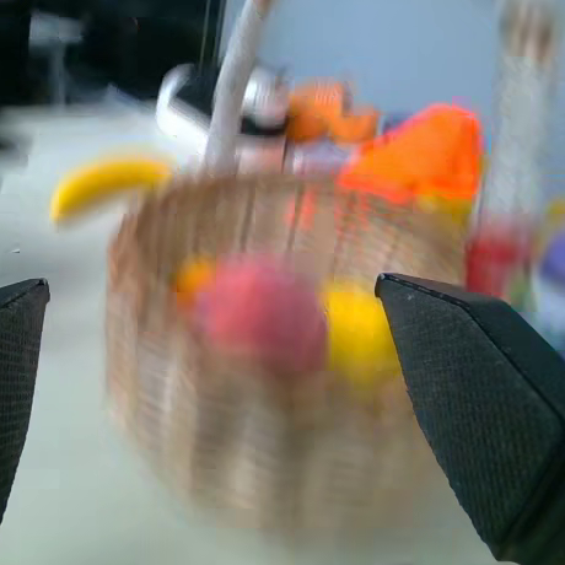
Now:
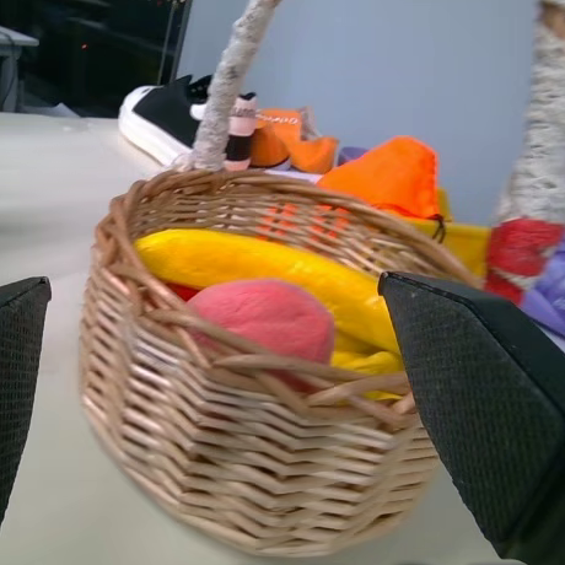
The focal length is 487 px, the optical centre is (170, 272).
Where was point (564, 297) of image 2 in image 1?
out of view
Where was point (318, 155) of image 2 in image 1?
[361, 130]
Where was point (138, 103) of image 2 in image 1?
[172, 94]
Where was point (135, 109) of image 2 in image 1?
[170, 100]
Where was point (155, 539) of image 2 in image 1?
[165, 535]
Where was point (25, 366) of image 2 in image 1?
on the gripper
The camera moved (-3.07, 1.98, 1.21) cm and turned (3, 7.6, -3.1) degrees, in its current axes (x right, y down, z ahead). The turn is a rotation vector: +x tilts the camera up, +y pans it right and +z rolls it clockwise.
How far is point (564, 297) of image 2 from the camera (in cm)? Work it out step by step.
Same point in image 1: out of view, so can't triangulate
Estimated depth: about 37.3 cm
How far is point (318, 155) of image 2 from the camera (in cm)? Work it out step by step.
Same point in image 1: (361, 130)
Lens distortion: small
Without the rotation = (361, 130) rotated by (-3, -7.6, 3.1) degrees = (294, 171)
Shift in x = 294 - 318 = -24 px
Pixels from centre = 294 - 170 = 124 px
Depth = (focal length * move right - pixels from centre * move ahead) / shift = (487 * (-3.07) - 124 * 1.21) / (-24) = (-1495.09 - 150.04) / (-24) = -1645.13 / (-24) = 68.5 cm
